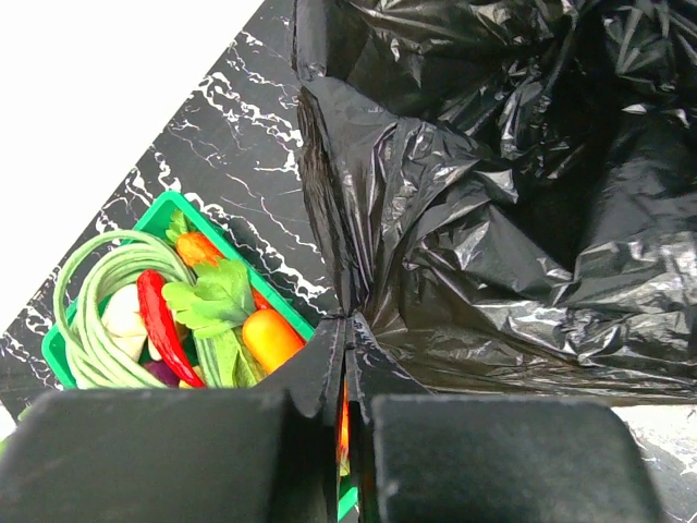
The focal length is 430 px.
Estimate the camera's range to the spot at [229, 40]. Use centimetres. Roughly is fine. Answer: 57 centimetres
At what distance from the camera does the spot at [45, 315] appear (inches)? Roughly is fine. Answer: 23 inches
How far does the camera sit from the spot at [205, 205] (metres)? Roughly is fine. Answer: 0.53 metres
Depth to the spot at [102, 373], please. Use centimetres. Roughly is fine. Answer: 43 centimetres
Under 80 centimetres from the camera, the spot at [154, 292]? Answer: yes
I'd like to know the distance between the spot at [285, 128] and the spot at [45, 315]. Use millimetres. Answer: 418 millimetres
